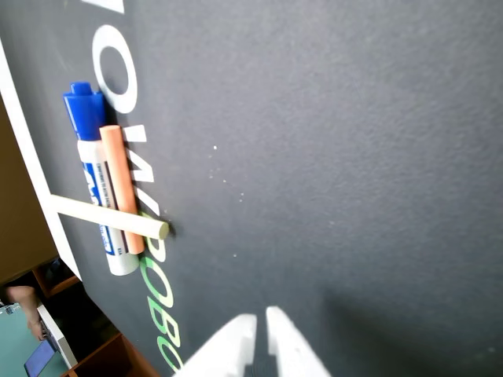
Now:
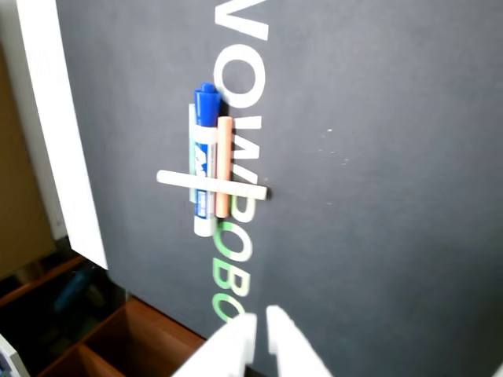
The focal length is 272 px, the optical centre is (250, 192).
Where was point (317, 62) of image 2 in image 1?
[179, 40]
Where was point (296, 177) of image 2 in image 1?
[193, 212]
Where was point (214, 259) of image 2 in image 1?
[148, 298]
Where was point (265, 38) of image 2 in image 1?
[122, 10]
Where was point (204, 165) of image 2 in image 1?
[94, 189]
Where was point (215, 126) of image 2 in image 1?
[99, 138]
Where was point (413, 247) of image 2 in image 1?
[346, 349]
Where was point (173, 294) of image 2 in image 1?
[128, 324]
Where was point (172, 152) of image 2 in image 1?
hidden
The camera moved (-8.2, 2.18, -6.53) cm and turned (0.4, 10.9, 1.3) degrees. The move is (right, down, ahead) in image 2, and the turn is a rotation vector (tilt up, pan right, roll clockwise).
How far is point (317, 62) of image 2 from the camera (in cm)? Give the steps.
Same point in image 1: (179, 40)
Lens distortion: small
With the camera's turn undone = (179, 40) rotated by (-0.4, -10.9, -1.3) degrees = (117, 34)
Shift in x = 117 − 317 = -200 px
Pixels from centre = 117 − 250 = -133 px
Depth = (focal length × move right − pixels from centre × move ahead) ÷ shift = (272 × (-8.2) − (-133) × (-6.53)) ÷ (-200) = (-2230.4 − 868.49) ÷ (-200) = -3098.89 ÷ (-200) = 15.5 cm
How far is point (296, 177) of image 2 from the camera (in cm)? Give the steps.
Same point in image 1: (193, 212)
Lens distortion: small
With the camera's turn undone = (193, 212) rotated by (-0.4, -10.9, -1.3) degrees = (137, 217)
Shift in x = 137 − 296 = -159 px
Pixels from centre = 137 − 250 = -113 px
Depth = (focal length × move right − pixels from centre × move ahead) ÷ shift = (272 × (-8.2) − (-113) × (-6.53)) ÷ (-159) = (-2230.4 − 737.89) ÷ (-159) = -2968.29 ÷ (-159) = 18.7 cm
